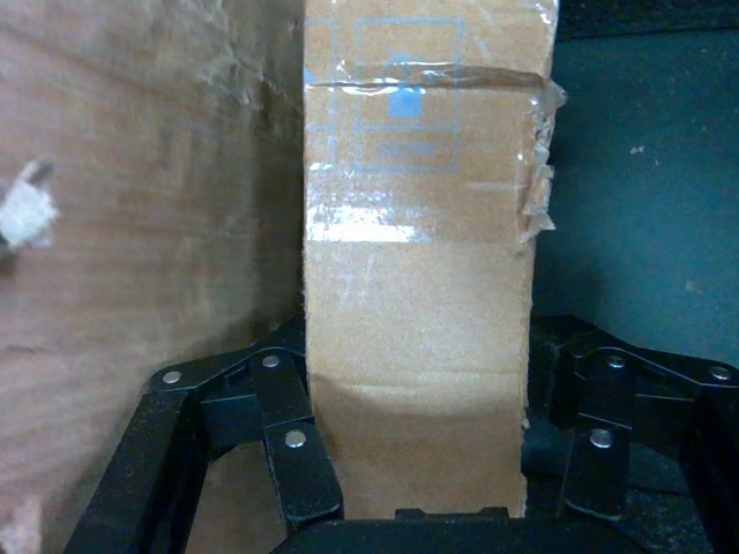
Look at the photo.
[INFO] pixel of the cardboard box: (419, 290)
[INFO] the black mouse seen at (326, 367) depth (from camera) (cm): no black mouse visible
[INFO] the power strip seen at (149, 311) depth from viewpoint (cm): not in this picture
